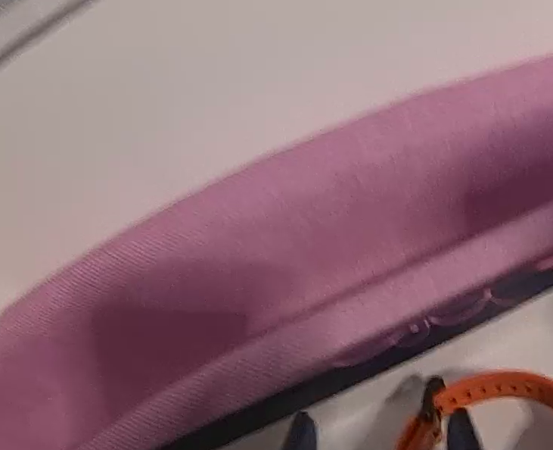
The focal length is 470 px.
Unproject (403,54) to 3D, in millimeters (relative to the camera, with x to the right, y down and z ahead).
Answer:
(48, -70, 175)

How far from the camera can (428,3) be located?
0.163 meters

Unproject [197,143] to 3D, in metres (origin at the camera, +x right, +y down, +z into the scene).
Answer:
(-0.032, -0.032, 0.179)

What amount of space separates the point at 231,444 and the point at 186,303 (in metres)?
0.067

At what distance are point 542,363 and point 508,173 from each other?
90mm

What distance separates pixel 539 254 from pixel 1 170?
0.202m

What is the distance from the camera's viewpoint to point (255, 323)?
0.196 m

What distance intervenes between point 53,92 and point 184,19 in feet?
0.172

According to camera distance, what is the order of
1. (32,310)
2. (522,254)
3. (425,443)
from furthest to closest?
(32,310) > (522,254) > (425,443)

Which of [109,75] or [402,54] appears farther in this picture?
[402,54]

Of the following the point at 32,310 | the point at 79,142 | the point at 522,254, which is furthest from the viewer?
the point at 32,310

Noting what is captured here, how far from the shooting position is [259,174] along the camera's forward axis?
7.40 inches

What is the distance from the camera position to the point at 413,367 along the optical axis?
14.0 cm

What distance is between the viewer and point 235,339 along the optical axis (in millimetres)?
197

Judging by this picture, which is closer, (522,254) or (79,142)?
(522,254)

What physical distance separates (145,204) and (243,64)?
0.068m

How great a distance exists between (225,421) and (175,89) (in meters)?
0.116

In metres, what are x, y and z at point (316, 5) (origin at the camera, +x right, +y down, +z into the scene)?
(0.011, -0.080, 0.157)

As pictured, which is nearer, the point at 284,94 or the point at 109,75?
the point at 109,75

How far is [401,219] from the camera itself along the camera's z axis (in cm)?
18.7

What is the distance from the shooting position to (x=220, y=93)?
0.556ft

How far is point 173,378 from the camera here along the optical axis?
20.1 centimetres

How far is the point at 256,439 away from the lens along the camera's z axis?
0.139m
